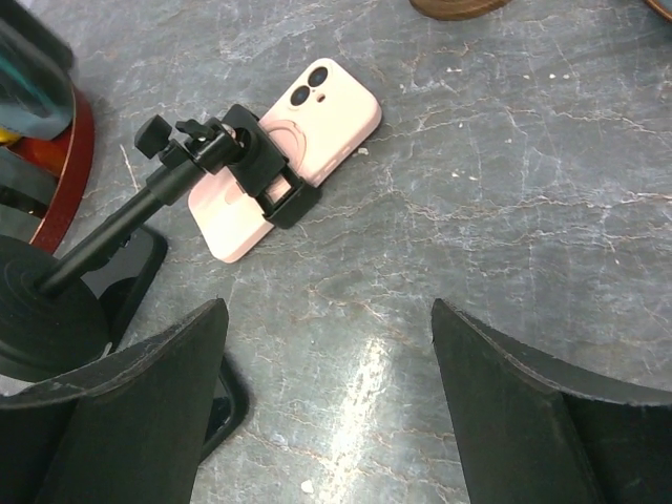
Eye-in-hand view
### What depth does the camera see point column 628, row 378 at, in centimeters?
About 17.7 cm.

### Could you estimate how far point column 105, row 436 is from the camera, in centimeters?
Its depth is about 7.0 cm.

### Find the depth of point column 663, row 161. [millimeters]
Roughly 196 mm from the viewpoint.

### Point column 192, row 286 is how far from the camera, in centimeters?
Maybe 29.9 cm.

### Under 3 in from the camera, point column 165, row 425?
no

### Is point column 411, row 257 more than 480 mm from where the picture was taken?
no

